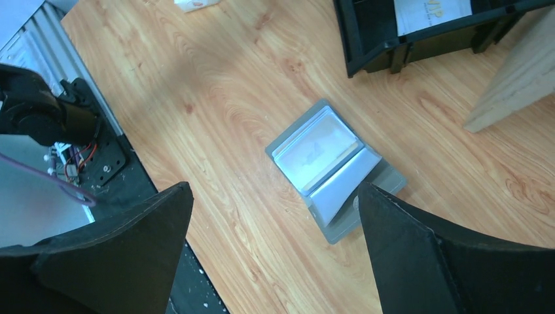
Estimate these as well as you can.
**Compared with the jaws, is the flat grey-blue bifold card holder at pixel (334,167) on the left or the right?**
right

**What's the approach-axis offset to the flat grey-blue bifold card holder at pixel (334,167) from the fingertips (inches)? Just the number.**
4.9

